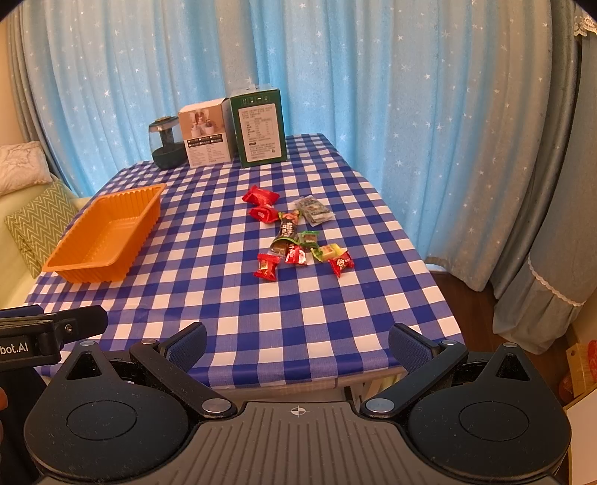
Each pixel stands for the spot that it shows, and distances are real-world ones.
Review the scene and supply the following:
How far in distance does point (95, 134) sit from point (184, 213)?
1076mm

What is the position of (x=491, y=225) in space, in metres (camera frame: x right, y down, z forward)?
(0.881, -0.151, 1.041)

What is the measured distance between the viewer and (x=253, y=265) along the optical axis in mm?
432

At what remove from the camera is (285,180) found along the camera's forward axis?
2.084 feet

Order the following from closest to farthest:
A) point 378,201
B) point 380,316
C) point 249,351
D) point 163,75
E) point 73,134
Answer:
point 249,351 < point 380,316 < point 378,201 < point 163,75 < point 73,134

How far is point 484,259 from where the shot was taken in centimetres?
113.8

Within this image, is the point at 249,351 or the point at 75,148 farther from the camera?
the point at 75,148

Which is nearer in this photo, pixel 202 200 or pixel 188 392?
pixel 188 392

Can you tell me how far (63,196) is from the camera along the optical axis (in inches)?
42.63

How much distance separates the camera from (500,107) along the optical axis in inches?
29.44

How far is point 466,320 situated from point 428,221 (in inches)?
20.78

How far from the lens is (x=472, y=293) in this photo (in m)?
1.267

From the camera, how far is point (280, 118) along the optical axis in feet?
2.140

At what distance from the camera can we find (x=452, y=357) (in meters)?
0.075

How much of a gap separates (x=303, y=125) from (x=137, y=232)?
714 mm

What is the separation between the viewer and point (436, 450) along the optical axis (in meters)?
0.040

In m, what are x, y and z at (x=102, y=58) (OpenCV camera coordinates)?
(-0.860, -0.884, 0.761)

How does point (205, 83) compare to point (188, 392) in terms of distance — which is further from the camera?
point (205, 83)

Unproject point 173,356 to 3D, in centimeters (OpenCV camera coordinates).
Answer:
(-4.6, 3.6, 9.1)

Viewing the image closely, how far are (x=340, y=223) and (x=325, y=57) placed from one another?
64.7 centimetres

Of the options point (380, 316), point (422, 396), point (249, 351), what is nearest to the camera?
point (422, 396)

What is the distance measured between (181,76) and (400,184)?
96.4cm

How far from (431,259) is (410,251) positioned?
1.062 meters
